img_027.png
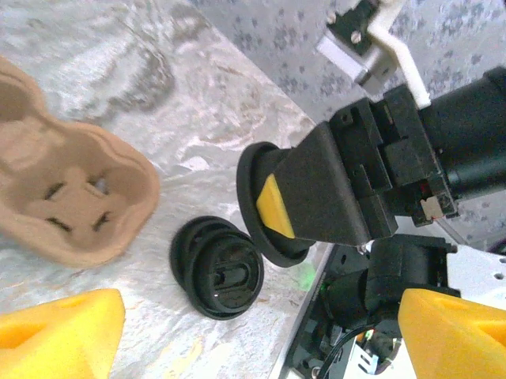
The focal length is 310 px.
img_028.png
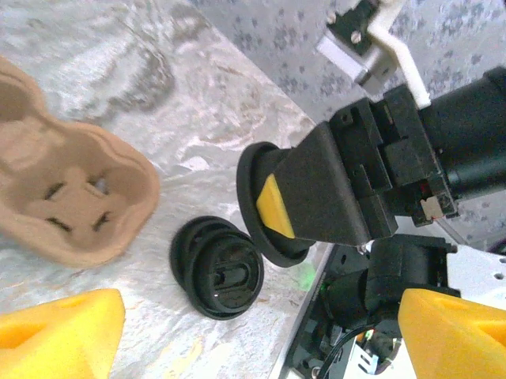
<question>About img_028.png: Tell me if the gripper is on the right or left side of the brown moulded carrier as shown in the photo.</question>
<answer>Right.</answer>
